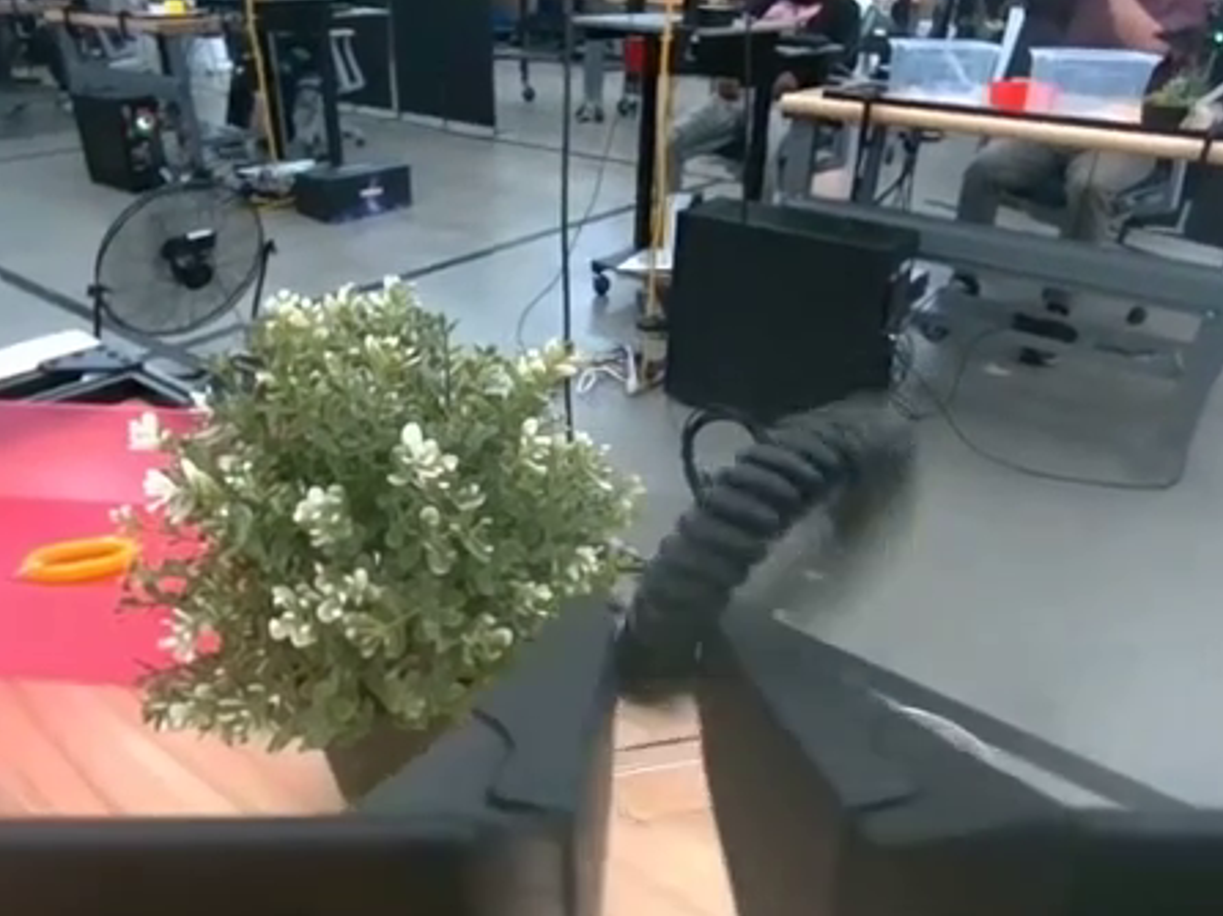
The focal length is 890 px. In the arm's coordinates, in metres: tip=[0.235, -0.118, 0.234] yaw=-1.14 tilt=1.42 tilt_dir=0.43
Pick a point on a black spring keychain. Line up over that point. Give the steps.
Black spring keychain: pixel (760, 519)
Spot straight below the gripper: (659, 634)
Error right in the picture ≈ 0.010 m
Error up in the picture ≈ -0.003 m
Picture right, in the arm's axes = (cos(yaw), sin(yaw)) = (cos(-1.14), sin(-1.14)) = (0.418, -0.909)
Picture up, in the arm's axes = (-sin(yaw), cos(yaw)) = (0.909, 0.418)
Move = error right · picture right + error up · picture up = 0.010 · (0.418, -0.909) + (-0.003) · (0.909, 0.418) = (0.001, -0.010) m
New position = tip + move = (0.235, -0.118) + (0.001, -0.010) = (0.236, -0.128) m
Length of the move = √(0.001² + (-0.010)²) = 0.010 m
Lined up before moving (within 0.02 m)? 0.010 < 0.02, so yes
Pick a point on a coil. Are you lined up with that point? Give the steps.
Coil: pixel (662, 629)
Spot straight below the gripper: (659, 634)
Error right in the picture ≈ -0.002 m
Error up in the picture ≈ -0.008 m
Picture right, in the arm's axes = (cos(yaw), sin(yaw)) = (cos(-1.14), sin(-1.14)) = (0.418, -0.909)
Picture up, in the arm's axes = (-sin(yaw), cos(yaw)) = (0.909, 0.418)
Move = error right · picture right + error up · picture up = -0.002 · (0.418, -0.909) + (-0.008) · (0.909, 0.418) = (-0.008, -0.002) m
New position = tip + move = (0.235, -0.118) + (-0.008, -0.002) = (0.227, -0.120) m
Length of the move = √((-0.008)² + (-0.002)²) = 0.008 m
Lined up (within 0.02 m)? 0.008 < 0.02, so yes
